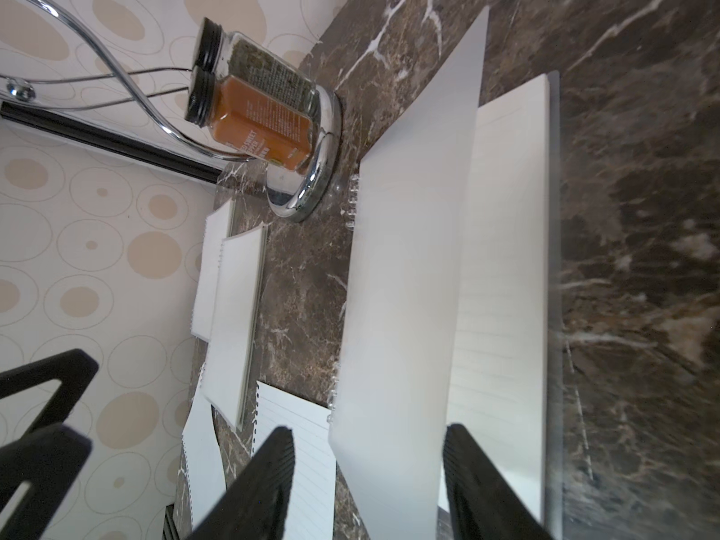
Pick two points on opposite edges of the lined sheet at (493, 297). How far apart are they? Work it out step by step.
Actual size ≈ 4.4 cm
Endpoints: (459, 297), (547, 298)
Apparent size = √((547 − 459)² + (298 − 297)²) = 88 px
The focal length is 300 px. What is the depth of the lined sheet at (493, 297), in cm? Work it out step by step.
Distance = focal length × actual size / apparent size = 300 × 4.4 / 88 = 15.0 cm
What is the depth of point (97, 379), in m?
0.617
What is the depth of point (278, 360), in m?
0.343
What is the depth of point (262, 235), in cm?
42.9
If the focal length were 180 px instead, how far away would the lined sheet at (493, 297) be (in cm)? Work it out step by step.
Distance = focal length × actual size / apparent size = 180 × 4.4 / 88 = 9.0 cm
